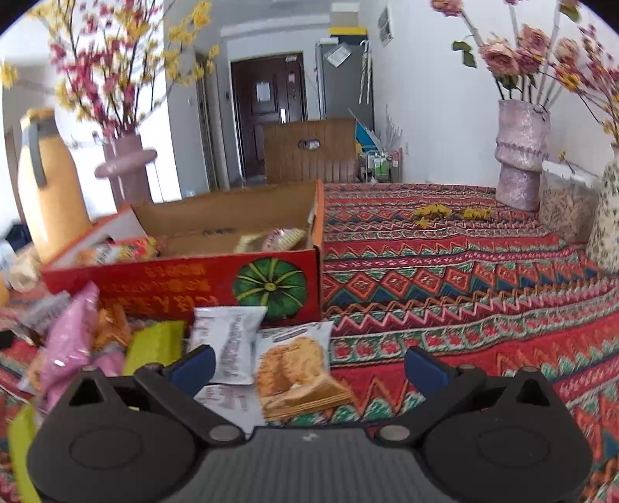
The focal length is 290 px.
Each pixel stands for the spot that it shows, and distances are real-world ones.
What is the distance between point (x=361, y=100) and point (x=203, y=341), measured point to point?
10.1 ft
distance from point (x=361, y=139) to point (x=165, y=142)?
6.1 ft
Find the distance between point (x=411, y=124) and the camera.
5.4 ft
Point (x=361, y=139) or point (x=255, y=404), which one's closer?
point (x=255, y=404)
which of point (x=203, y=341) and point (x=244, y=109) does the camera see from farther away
point (x=244, y=109)
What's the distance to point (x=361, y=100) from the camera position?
8.9 ft
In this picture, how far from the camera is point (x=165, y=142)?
8.1 ft
